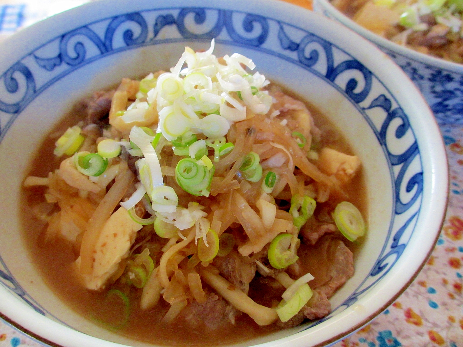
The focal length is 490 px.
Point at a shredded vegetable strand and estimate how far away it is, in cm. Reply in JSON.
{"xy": [170, 254], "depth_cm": 16.2}
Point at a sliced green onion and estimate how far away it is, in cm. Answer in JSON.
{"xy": [148, 159], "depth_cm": 16.2}
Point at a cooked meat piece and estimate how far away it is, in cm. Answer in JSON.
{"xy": [338, 267], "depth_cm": 17.2}
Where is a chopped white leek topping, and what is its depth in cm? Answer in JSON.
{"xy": [207, 94], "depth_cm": 16.6}
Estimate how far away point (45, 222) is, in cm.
18.5
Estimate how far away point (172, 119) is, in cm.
16.3
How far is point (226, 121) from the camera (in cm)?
16.7
